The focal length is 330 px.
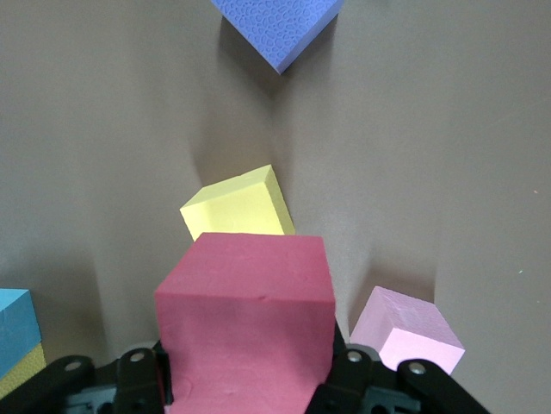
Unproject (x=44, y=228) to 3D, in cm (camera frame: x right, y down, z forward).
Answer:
(-21.4, 1.7, 30.2)

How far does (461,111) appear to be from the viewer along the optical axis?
0.254m

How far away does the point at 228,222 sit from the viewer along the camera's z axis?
0.227m

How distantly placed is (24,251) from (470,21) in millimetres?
420

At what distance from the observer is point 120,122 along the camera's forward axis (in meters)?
0.269

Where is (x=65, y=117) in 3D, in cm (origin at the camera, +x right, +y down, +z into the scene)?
(-17.4, -7.6, 27.0)

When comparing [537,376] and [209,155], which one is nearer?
[209,155]

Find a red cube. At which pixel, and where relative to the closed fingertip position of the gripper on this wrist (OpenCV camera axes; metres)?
[245, 328], offset (-0.001, -0.023, -0.052)

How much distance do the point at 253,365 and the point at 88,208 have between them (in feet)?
0.804

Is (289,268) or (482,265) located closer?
(289,268)

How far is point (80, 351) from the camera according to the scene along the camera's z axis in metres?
0.344

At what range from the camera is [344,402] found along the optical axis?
0.279 ft

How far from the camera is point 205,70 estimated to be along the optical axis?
0.254m

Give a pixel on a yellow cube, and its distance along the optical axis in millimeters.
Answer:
(236,204), 223 millimeters

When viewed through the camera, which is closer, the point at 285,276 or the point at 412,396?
the point at 412,396

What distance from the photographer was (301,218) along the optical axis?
11.32 inches

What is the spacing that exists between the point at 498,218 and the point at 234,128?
232 mm

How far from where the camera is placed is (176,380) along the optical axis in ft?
0.403

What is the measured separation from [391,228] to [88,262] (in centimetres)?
27.9
